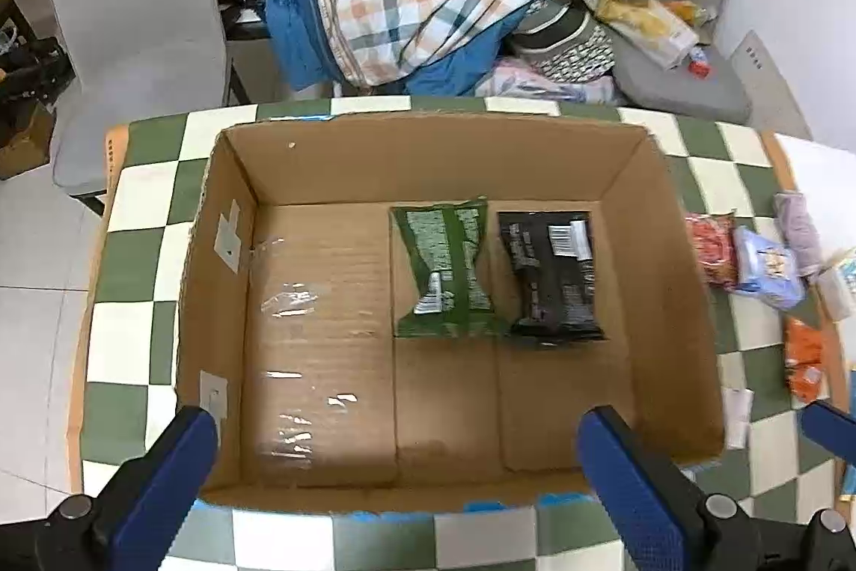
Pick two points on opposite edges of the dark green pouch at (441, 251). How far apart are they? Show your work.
Actual size ≈ 11.0 cm
Opposite edges: (437, 204), (451, 337)
Apparent size = √((451 − 437)² + (337 − 204)²) = 134 px
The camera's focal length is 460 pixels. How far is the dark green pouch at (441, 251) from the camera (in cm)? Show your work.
Distance from the camera = focal length × actual size / apparent size = 460 × 11.0 / 134 = 37.8 cm
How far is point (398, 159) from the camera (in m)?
0.34
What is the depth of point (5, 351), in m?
1.06
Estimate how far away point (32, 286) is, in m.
1.13
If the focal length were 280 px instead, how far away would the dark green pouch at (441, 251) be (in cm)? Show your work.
Distance from the camera = focal length × actual size / apparent size = 280 × 11.0 / 134 = 23.0 cm
